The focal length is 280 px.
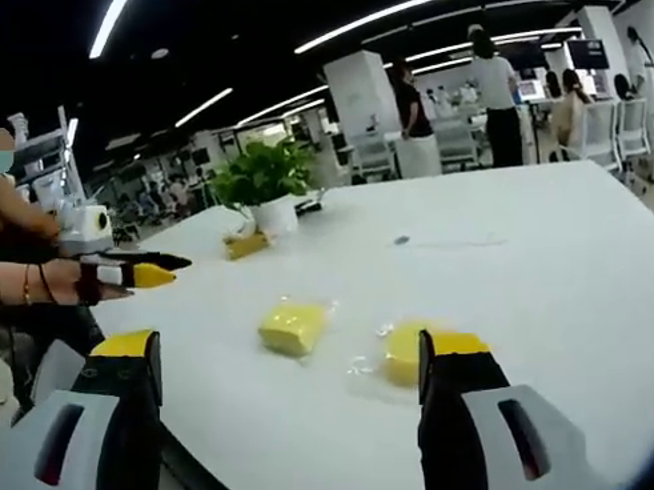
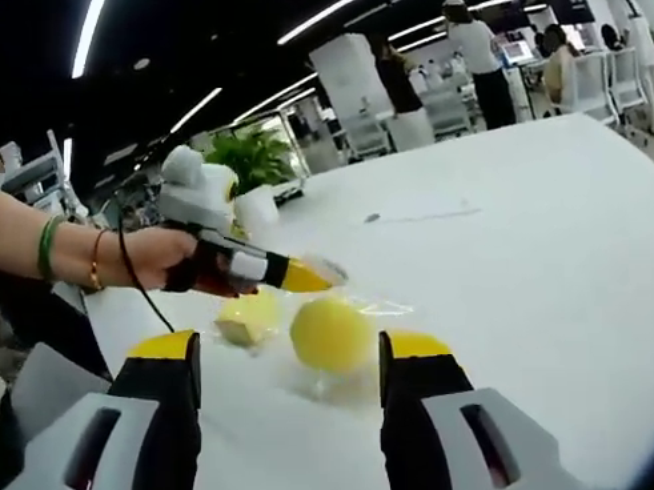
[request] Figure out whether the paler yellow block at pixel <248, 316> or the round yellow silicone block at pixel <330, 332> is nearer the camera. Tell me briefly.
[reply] Going with the round yellow silicone block.
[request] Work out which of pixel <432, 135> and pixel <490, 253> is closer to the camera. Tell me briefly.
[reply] Pixel <490, 253>, it seems.
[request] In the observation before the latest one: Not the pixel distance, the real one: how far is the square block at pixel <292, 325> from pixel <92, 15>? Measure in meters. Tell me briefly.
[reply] Somewhere around 3.0 m.
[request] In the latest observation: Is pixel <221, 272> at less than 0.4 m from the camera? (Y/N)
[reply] Y.
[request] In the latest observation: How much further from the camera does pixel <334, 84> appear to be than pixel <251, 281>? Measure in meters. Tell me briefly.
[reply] 4.6 m more distance.
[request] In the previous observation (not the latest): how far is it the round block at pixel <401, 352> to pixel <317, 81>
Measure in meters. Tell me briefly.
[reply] Estimated: 6.0 m.
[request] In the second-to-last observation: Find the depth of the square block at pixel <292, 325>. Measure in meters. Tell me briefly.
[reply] Maybe 0.4 m.
